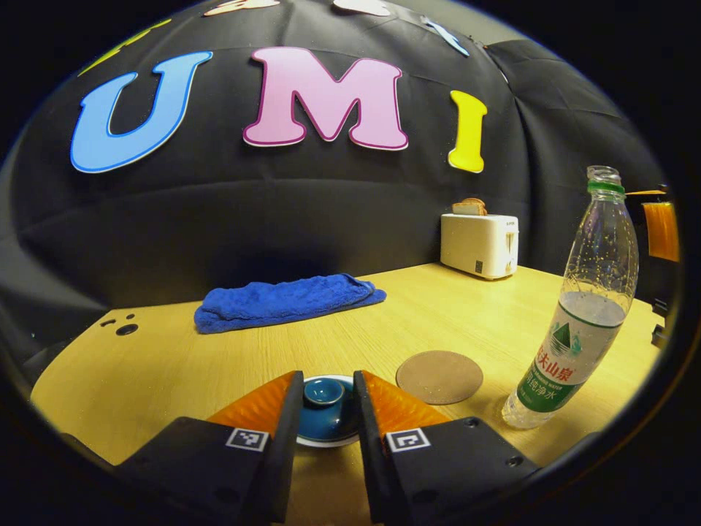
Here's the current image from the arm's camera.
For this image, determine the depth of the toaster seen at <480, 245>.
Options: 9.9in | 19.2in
19.2in
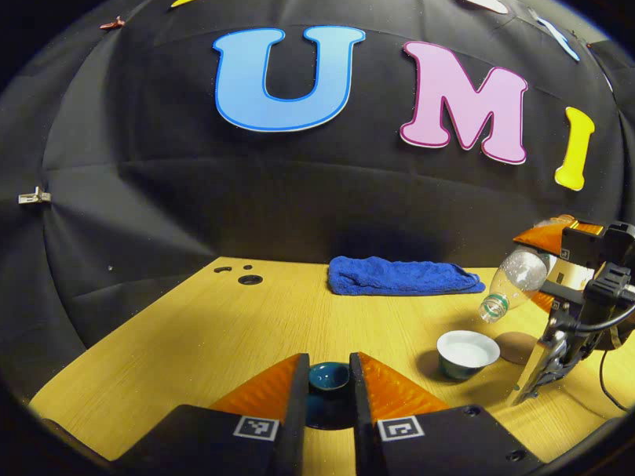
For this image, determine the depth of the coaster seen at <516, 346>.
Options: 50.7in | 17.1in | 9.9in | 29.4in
9.9in
